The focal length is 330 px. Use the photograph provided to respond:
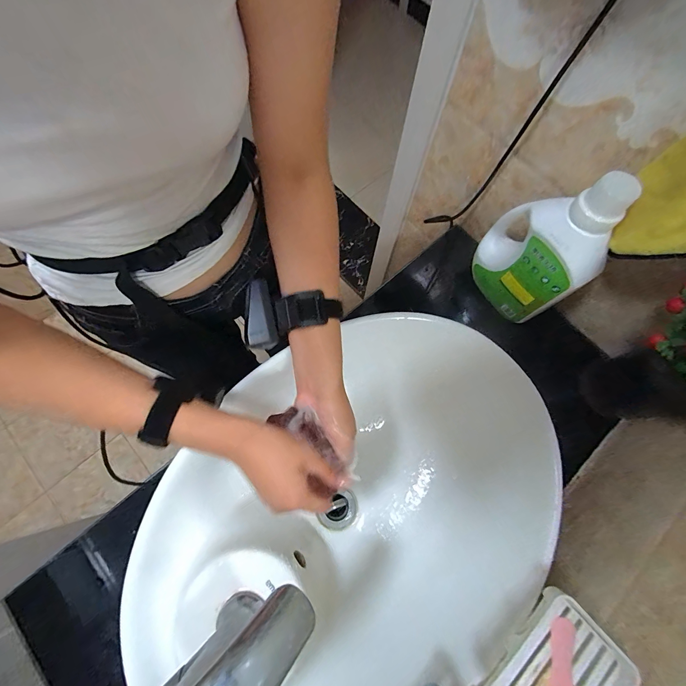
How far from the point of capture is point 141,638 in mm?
353

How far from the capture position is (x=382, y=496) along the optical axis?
1.675ft

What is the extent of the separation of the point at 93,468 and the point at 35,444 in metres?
0.270

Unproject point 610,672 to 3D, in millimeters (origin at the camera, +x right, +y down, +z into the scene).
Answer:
(228, 282, 279)

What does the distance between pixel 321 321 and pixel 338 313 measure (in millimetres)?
25

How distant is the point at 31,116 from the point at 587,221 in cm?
52.2

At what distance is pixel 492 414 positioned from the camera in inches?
17.74

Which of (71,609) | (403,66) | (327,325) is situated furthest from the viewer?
(403,66)

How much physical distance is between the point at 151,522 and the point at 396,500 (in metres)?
0.331

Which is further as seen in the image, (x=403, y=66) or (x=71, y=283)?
(x=403, y=66)

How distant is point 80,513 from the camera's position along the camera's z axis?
1.032m

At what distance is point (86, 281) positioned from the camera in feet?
1.097

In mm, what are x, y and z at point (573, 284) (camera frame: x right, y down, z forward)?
(329, -84, 466)

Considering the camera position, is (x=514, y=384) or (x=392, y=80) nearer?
(x=514, y=384)

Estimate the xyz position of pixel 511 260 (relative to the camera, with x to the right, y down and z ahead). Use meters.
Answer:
(0.304, -0.148, 0.587)

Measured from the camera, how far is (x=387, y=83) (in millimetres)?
590

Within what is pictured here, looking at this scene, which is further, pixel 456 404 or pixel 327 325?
pixel 456 404

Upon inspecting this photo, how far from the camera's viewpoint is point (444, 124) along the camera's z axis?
1.878 feet

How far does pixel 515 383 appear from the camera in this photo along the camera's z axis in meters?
0.442

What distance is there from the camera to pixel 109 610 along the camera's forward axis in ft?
1.567

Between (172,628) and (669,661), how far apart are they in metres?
0.470

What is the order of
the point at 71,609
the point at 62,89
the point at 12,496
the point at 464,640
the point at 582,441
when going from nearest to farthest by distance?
the point at 62,89 < the point at 464,640 < the point at 71,609 < the point at 582,441 < the point at 12,496

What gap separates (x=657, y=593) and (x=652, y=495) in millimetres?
141
